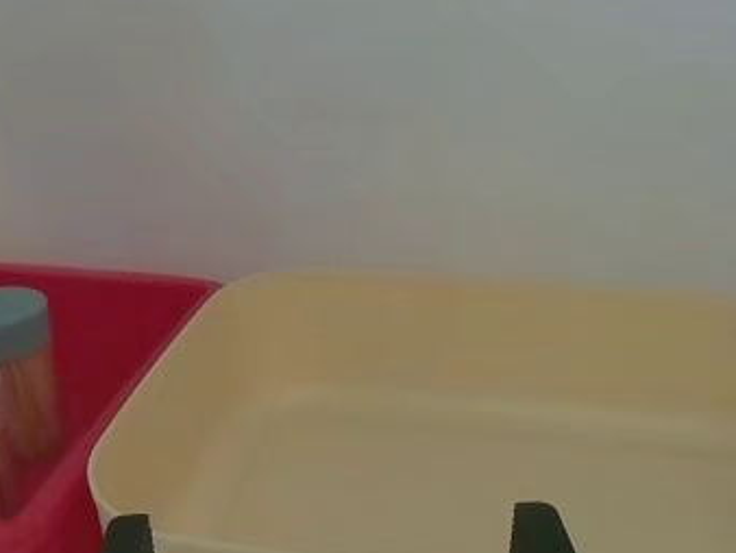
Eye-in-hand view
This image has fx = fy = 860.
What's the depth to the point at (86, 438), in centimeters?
approximately 33 cm
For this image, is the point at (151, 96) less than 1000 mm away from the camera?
yes
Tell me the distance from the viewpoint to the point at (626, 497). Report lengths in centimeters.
approximately 43 cm
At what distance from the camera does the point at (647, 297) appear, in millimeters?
approximately 484 mm
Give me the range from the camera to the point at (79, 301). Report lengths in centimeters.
approximately 50 cm
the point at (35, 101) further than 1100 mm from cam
no
